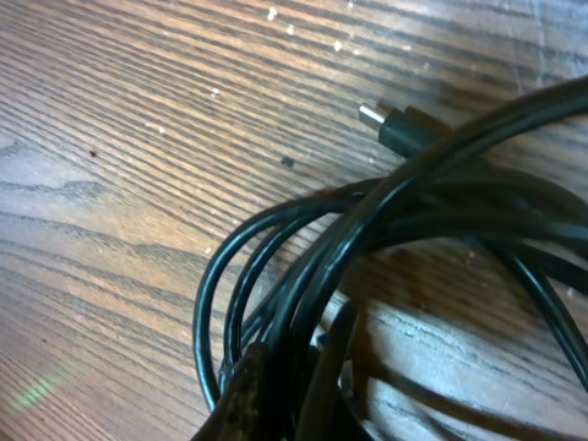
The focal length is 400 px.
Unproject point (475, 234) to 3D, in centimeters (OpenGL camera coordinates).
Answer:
(3.9, -0.3, -8.6)

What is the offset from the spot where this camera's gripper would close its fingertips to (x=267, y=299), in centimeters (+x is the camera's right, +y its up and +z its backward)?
(-0.8, 1.0, -2.7)

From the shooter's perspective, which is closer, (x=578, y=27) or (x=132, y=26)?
(x=578, y=27)

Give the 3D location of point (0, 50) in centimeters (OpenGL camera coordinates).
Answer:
(-11.4, 6.6, -15.2)

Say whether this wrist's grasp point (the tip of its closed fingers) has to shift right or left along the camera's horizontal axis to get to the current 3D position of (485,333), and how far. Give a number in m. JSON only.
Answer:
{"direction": "right", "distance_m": 0.049}

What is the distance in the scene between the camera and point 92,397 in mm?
185

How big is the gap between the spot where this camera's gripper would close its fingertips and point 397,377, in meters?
0.038

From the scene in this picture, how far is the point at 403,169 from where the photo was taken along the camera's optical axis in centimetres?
8.0

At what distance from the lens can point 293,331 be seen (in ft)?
0.274

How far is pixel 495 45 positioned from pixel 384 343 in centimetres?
8.0

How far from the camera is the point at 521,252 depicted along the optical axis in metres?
0.089

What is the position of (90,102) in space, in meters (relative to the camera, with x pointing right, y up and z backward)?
(-0.072, 0.042, -0.139)

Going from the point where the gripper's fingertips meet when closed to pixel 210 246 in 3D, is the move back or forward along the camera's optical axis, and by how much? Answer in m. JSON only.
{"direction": "forward", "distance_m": 0.037}

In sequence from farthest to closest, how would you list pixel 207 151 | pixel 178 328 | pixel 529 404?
pixel 178 328 > pixel 207 151 > pixel 529 404

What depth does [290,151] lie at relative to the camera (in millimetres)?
111

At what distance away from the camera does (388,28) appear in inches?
3.66

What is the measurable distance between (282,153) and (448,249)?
0.168 feet

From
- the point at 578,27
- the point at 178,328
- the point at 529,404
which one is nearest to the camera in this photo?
the point at 578,27

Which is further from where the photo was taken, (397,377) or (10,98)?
(10,98)

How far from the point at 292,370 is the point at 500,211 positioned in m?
0.056

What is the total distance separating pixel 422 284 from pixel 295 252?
3.7 cm

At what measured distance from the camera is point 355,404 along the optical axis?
0.403 ft

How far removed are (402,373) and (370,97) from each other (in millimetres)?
77

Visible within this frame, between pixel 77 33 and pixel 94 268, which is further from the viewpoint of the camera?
pixel 94 268

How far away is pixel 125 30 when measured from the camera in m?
0.125

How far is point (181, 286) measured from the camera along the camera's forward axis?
14.2 centimetres

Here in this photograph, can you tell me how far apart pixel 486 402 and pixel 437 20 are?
0.097 meters
